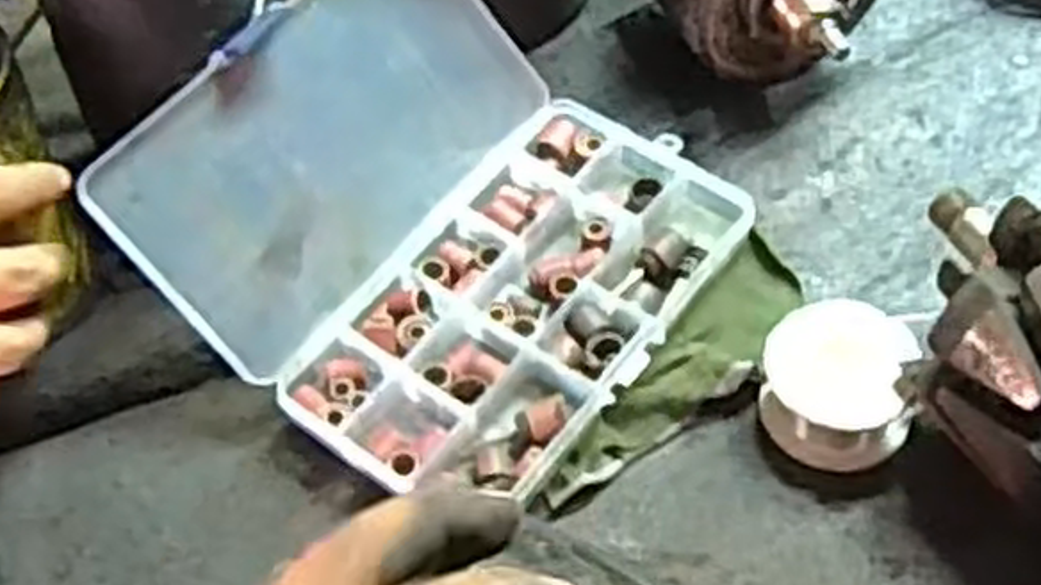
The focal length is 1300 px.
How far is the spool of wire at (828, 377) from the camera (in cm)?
46.2
